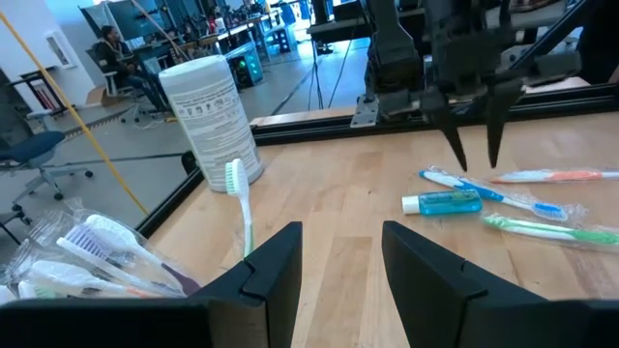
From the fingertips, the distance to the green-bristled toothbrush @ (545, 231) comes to 31.2 centimetres.
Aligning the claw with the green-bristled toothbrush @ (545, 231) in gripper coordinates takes 22.8 centimetres right and 10.6 centimetres down.
